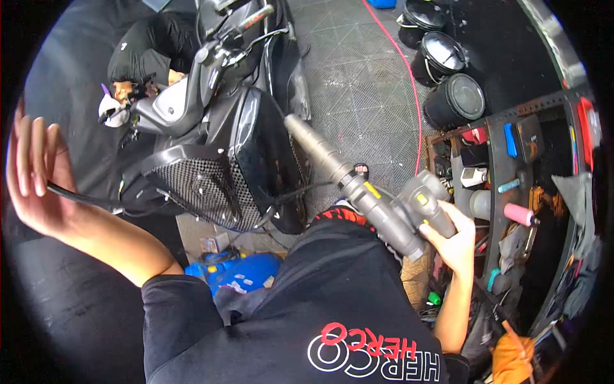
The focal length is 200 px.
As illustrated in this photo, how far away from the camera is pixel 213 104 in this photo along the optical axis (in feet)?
1.519

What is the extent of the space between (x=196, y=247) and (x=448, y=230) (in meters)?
1.730

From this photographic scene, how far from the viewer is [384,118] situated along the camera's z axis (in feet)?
4.019

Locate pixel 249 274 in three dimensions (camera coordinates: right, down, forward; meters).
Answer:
(-0.404, 0.582, 1.211)

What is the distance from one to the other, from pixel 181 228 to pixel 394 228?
1.581 metres

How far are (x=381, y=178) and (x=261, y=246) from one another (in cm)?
110.2

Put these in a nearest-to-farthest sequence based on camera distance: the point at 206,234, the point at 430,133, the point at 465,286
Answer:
1. the point at 465,286
2. the point at 430,133
3. the point at 206,234

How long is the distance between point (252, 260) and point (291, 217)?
701mm

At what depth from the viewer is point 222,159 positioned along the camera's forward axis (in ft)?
1.398

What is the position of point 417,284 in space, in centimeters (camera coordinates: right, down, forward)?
(87.4, 76.3, 125.8)

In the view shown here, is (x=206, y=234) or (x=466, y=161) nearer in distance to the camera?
(x=466, y=161)

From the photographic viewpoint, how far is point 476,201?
728mm

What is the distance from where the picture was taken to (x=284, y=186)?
26.26 inches

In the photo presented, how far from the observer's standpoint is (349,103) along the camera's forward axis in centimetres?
127.8

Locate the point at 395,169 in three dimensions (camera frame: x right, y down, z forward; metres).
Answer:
(0.595, -0.132, 1.248)

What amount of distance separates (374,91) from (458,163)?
2.523ft

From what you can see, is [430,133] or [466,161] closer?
[466,161]

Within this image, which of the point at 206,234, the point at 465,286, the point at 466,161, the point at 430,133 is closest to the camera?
the point at 465,286

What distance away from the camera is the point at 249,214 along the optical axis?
59.8 centimetres

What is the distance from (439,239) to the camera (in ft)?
0.846

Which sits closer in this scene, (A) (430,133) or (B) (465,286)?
(B) (465,286)

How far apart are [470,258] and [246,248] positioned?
5.450 feet

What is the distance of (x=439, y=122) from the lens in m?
1.002
